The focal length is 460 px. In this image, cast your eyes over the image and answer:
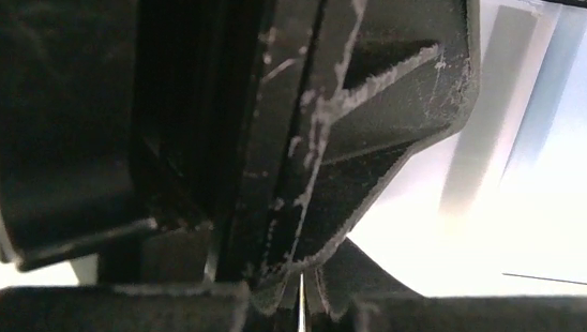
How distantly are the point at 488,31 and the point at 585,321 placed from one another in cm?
13.6

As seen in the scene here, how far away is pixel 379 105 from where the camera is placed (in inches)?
3.20

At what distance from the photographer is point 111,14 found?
0.034m

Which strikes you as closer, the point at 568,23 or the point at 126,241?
the point at 126,241

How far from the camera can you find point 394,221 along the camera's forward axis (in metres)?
0.175

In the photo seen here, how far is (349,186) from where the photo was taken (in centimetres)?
7.9

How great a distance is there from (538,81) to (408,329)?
0.150 meters

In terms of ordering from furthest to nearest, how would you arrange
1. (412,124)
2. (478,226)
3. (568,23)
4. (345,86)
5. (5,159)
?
(478,226) → (568,23) → (412,124) → (345,86) → (5,159)

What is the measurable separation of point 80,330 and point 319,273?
54 mm

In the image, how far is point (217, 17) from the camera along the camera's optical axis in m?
0.041

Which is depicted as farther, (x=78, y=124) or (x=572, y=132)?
(x=572, y=132)

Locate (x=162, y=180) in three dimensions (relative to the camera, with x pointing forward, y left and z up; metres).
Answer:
(0.048, 0.013, -0.001)

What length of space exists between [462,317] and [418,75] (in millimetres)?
61

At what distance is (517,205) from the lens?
17.2 cm

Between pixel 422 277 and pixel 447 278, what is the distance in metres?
0.010

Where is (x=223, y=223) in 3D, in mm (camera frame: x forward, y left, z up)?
(46, 7, -6)

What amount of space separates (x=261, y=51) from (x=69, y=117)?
0.016 m

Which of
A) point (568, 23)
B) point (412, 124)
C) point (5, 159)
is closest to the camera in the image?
point (5, 159)

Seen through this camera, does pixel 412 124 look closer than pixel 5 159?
No

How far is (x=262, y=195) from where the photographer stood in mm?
47

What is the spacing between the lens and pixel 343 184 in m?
0.079

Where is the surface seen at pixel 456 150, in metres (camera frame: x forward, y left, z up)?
(0.164, -0.059, 0.006)

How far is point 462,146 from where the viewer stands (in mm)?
163
